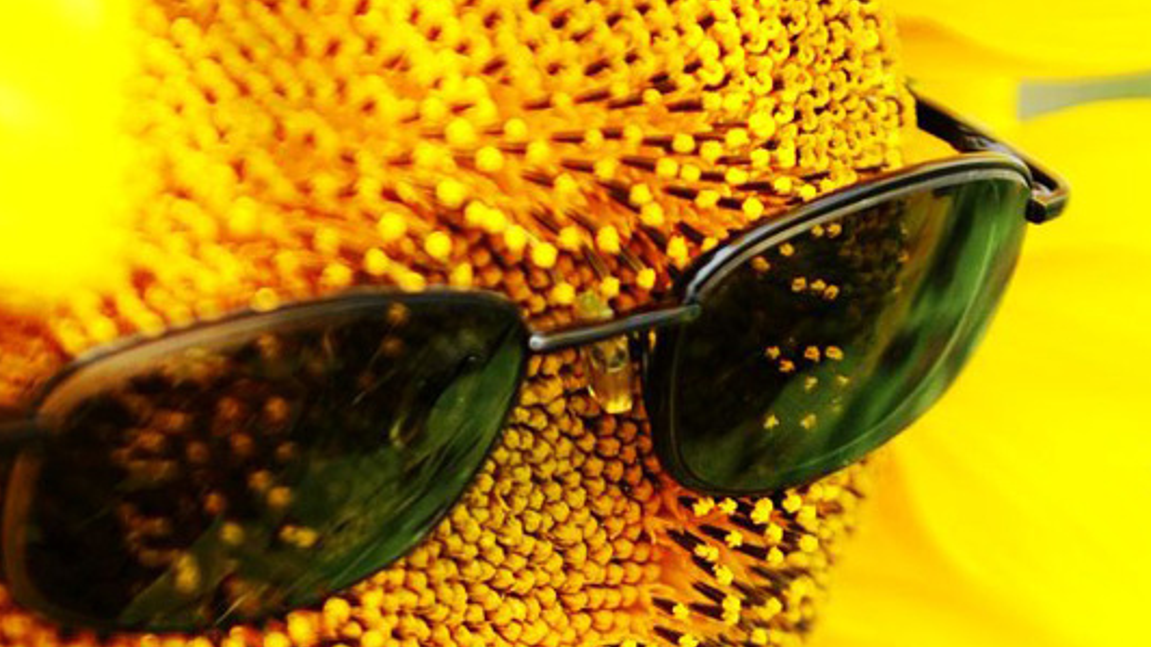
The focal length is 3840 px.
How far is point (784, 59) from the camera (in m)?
0.452
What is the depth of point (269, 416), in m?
0.395
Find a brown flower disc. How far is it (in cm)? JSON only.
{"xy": [572, 602], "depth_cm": 46.5}
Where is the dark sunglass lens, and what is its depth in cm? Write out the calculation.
Location: (254, 461)
Edge pixels: (5, 563), (522, 351)
Apparent size = √((522 − 5)² + (563 − 351)²) = 559 px
Actual size ≈ 5.8 cm
Depth = focal length × actual size / apparent size = 3840 × 5.8 / 559 = 39.8 cm
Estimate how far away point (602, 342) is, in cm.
44.4
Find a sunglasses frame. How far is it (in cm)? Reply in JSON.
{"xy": [91, 366], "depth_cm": 38.5}
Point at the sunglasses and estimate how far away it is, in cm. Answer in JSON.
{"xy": [412, 384], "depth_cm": 40.5}
